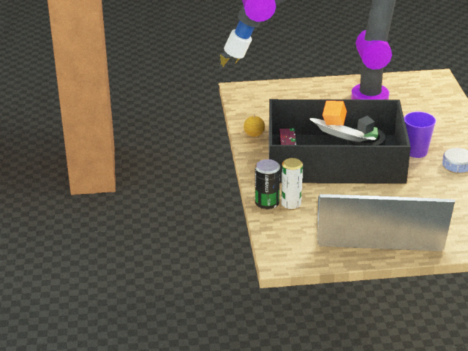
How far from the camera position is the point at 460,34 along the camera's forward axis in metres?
5.304

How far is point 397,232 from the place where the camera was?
2.479 metres

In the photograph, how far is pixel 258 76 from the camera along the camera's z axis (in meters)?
4.932

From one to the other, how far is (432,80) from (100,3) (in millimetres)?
1360

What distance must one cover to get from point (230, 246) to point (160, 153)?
0.720 m

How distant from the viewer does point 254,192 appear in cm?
275.1

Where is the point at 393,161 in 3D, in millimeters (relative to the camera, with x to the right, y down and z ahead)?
(434, -39, 2739)

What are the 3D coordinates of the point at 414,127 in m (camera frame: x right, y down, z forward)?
(0.505, -0.134, 2.823)

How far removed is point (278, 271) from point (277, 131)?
63.9 cm

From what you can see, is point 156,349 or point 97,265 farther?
point 97,265

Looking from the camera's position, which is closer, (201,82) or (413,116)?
(413,116)

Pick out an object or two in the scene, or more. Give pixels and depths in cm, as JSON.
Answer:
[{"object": "plate", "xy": [341, 128], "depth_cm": 291.6}, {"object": "can", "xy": [292, 183], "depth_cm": 263.3}]

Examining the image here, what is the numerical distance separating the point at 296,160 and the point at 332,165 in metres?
0.156

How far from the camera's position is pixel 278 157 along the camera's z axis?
274.2cm

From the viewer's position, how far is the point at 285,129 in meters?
2.943

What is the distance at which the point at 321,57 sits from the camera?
5095 mm

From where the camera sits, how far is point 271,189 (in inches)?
104.09

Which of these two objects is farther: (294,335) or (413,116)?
(294,335)
